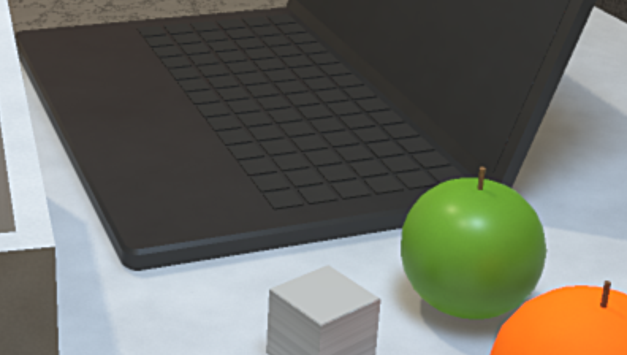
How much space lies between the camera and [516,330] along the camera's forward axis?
46.0 cm

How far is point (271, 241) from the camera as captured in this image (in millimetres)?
609

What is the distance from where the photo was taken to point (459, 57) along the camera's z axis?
0.698m

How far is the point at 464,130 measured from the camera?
0.683m

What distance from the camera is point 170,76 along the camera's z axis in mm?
768

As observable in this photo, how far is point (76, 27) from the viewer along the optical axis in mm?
834

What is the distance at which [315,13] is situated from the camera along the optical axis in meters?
0.853
